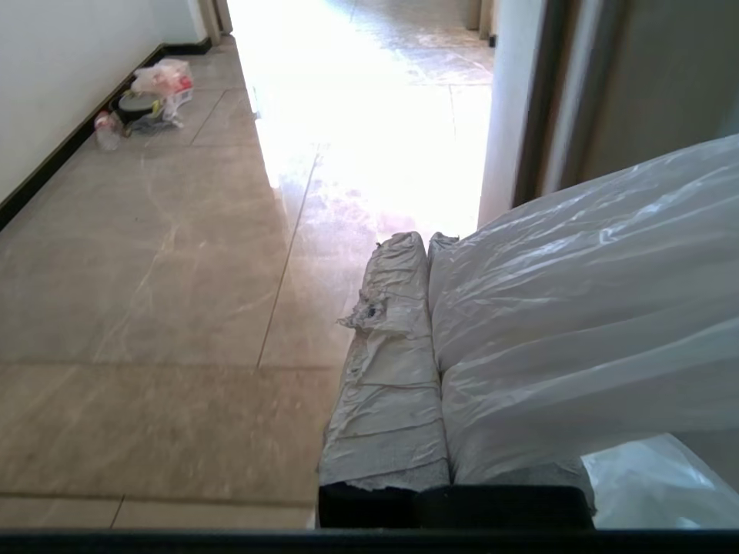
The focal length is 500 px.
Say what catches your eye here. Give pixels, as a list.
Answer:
- trash bag [658, 324]

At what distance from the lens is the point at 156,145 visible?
155.4 centimetres

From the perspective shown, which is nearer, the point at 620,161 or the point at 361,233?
the point at 620,161

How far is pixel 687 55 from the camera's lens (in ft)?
0.842

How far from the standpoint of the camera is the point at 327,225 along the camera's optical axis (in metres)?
1.211

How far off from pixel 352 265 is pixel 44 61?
112.0 cm

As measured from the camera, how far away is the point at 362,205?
126.2cm

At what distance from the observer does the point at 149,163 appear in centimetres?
147.7

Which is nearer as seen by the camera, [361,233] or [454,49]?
[361,233]

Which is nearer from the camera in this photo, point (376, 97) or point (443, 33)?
point (376, 97)

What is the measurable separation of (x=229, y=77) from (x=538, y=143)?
1.806 m

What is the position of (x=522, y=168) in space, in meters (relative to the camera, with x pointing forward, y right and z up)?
(0.389, 0.120, 0.085)

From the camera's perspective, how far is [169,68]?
174.7cm

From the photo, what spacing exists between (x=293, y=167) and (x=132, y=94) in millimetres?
683

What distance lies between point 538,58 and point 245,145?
4.299ft

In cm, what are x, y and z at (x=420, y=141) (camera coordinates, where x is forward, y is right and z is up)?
(148.1, 15.2, 40.4)

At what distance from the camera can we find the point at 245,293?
1.062 metres

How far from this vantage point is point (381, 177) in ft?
4.438
